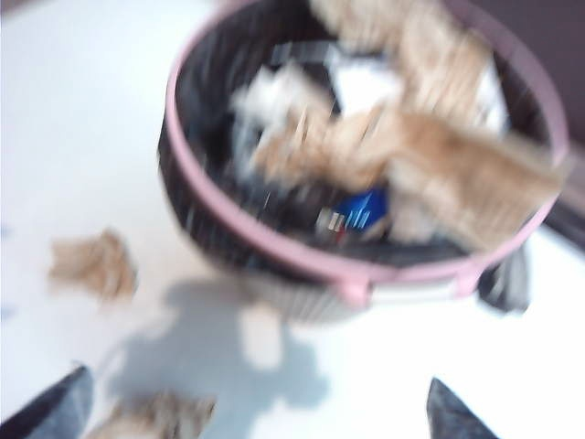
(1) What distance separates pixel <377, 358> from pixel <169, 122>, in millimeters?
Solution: about 327 millimeters
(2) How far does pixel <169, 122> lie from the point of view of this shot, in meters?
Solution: about 0.239 meters
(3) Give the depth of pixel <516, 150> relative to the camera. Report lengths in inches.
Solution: about 8.5 inches
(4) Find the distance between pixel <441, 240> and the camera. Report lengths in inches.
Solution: about 8.8 inches
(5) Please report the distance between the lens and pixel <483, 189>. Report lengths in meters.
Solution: about 0.217 meters
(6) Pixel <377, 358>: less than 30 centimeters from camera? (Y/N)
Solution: N
